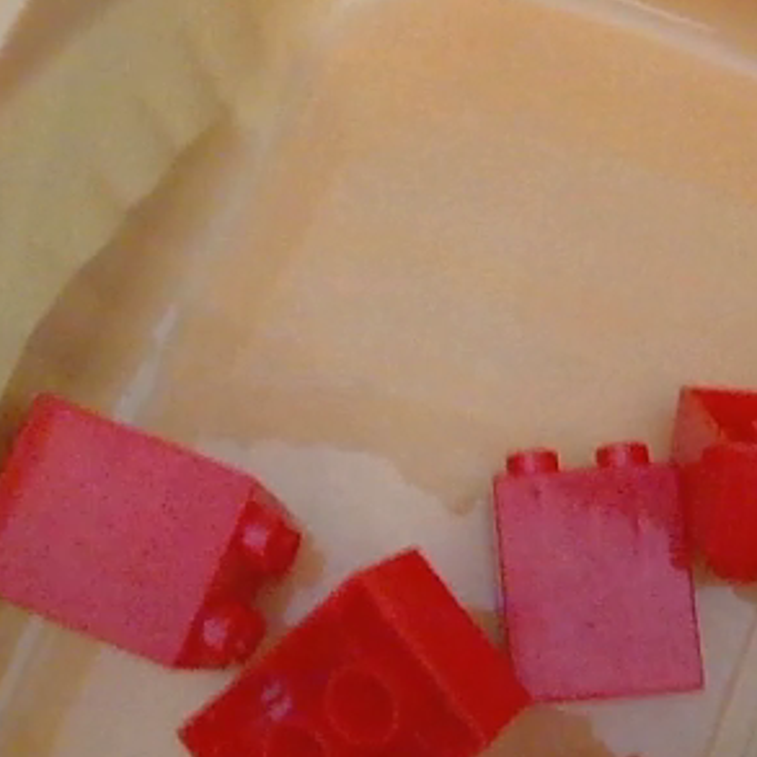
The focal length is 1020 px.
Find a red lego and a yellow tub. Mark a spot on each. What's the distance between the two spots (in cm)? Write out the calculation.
Red lego: at (117, 533), depth ≈ 15.4 cm
Yellow tub: at (368, 166), depth ≈ 19.9 cm
Difference across the image ≈ 7.7 cm
Depth difference = 19.9 − 15.4 = 4.5 cm
Total distance = √(difference across the image² + depth difference²) = √(7.7² + 4.5²) = 8.9 cm
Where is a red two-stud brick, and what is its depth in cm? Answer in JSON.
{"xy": [386, 688], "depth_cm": 13.8}
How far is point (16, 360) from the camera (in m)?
0.162
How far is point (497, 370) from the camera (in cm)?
19.1
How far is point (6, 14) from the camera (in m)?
0.136
